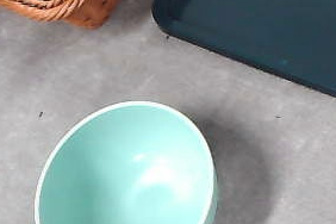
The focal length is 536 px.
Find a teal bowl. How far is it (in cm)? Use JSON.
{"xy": [128, 193], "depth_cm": 37.8}
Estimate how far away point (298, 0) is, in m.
0.393
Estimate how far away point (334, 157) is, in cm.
34.6
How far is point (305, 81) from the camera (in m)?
0.365
